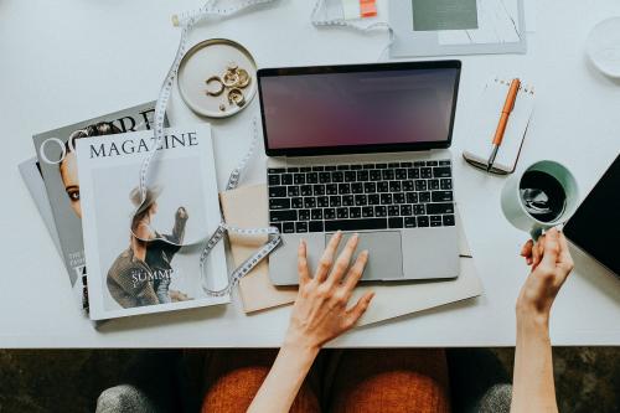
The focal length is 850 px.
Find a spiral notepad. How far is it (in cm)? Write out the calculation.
Location: (491, 120)
Endpoints: (485, 164), (510, 79)
Size in pixels = sqrt((510 - 485)**2 + (164 - 79)**2) = 89 px
Physical size ~ 13.4 cm
Distance = focal length * physical size / size in pixels = 850 * 13.4 / 89 = 128.0 cm
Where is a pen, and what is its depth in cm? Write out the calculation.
Location: (504, 122)
Endpoints: (487, 171), (517, 79)
Size in pixels = sqrt((517 - 487)**2 + (171 - 79)**2) = 97 px
Physical size ~ 14.7 cm
Distance = focal length * physical size / size in pixels = 850 * 14.7 / 97 = 128.8 cm
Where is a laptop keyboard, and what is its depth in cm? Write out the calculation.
Location: (361, 197)
Endpoints: (269, 200), (453, 195)
Size in pixels = sqrt((453 - 269)**2 + (200 - 195)**2) = 184 px
Physical size ~ 27.6 cm
Distance = focal length * physical size / size in pixels = 850 * 27.6 / 184 = 127.5 cm
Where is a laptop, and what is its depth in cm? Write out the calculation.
Location: (362, 165)
Endpoints: (325, 66), (404, 279)
Size in pixels = sqrt((404 - 325)**2 + (279 - 66)**2) = 227 px
Physical size ~ 34.0 cm
Distance = focal length * physical size / size in pixels = 850 * 34.0 / 227 = 127.3 cm
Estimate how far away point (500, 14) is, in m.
1.33
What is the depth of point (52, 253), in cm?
130.3
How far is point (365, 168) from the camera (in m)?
1.28
